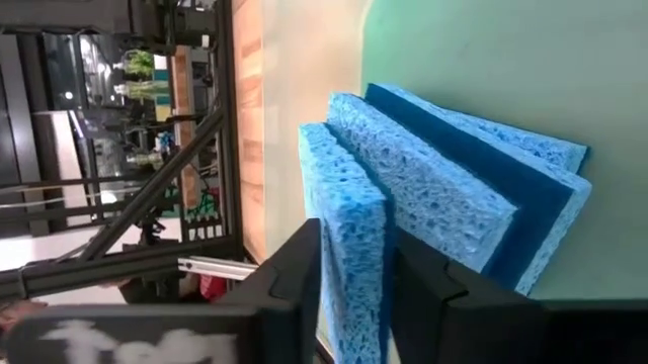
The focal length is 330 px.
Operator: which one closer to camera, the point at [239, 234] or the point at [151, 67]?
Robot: The point at [239, 234] is in front.
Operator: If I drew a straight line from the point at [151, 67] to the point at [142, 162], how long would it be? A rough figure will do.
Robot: Close to 68 centimeters.
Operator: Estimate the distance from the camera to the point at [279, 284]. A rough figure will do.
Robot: 6 centimeters.
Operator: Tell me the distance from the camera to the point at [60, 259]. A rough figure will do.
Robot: About 46 centimeters from the camera.
